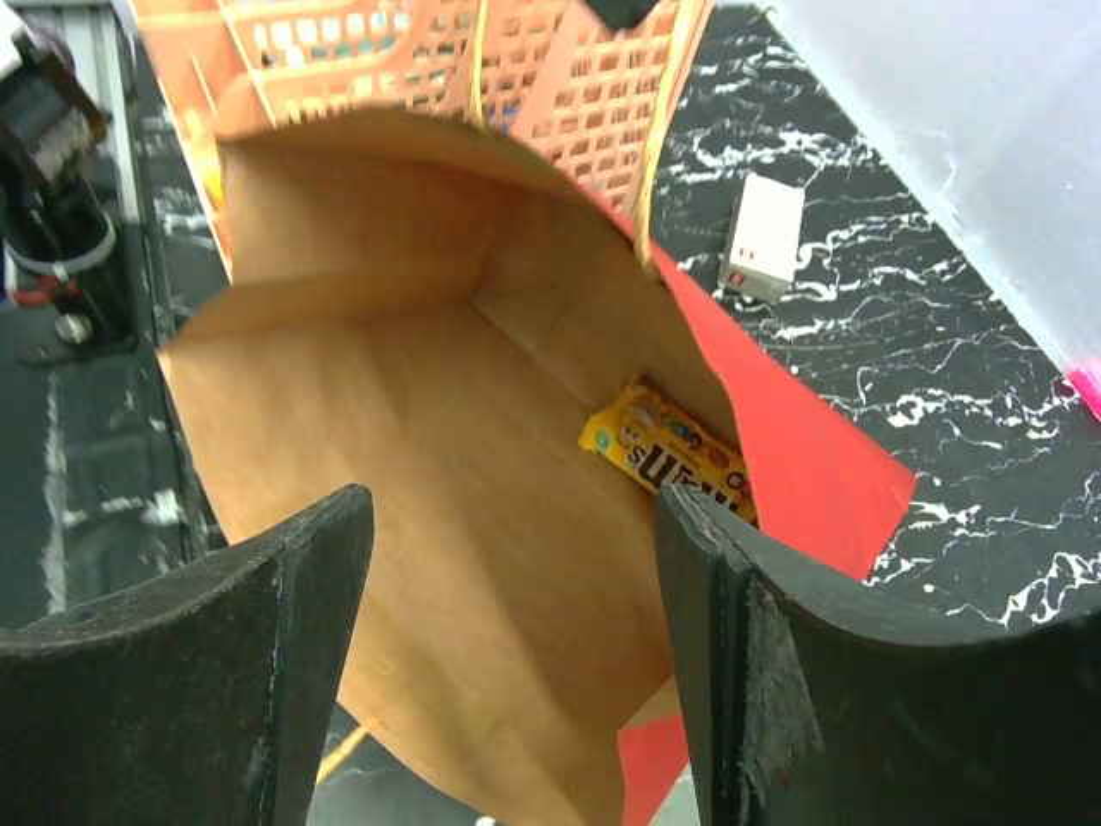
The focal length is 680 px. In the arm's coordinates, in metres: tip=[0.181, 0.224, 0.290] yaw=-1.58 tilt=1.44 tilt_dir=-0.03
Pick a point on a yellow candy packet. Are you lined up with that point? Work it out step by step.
Yellow candy packet: at (644, 434)
Where the gripper would land, going straight down: (466, 689)
Error right in the picture ≈ 0.111 m
Error up in the picture ≈ 0.165 m
Picture right, in the arm's axes = (cos(yaw), sin(yaw)) = (cos(-1.58), sin(-1.58)) = (-0.009, -1.000)
Picture up, in the arm's axes = (-sin(yaw), cos(yaw)) = (1.000, -0.009)
Move = error right · picture right + error up · picture up = 0.111 · (-0.009, -1.000) + 0.165 · (1.000, -0.009) = (0.164, -0.112) m
Goal = tip + move = (0.181, 0.224) + (0.164, -0.112) = (0.345, 0.112) m
Distance to move = √(0.164² + (-0.112)²) = 0.199 m
Lined up (within 0.02 m)? 0.199 ≥ 0.02, so no
